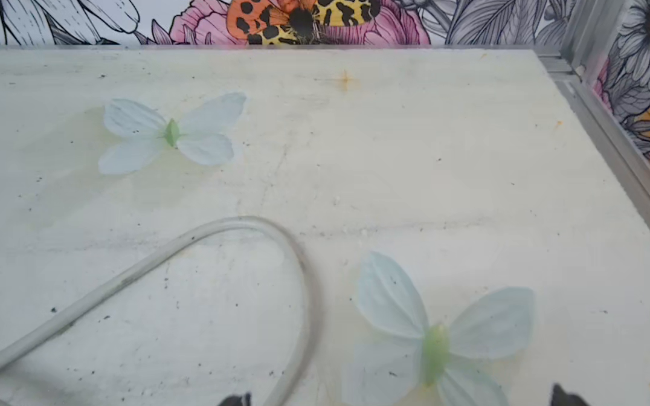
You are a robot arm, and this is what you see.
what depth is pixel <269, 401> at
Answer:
It's about 20.6 centimetres away.
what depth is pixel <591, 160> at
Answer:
It's about 29.7 centimetres away.
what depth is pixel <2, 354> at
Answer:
It's about 23.2 centimetres away.
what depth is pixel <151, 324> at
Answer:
It's about 24.0 centimetres away.
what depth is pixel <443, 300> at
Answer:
It's about 23.2 centimetres away.
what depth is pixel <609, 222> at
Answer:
It's about 25.8 centimetres away.
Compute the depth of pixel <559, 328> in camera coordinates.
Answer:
The camera is 21.5 centimetres from pixel <559, 328>.
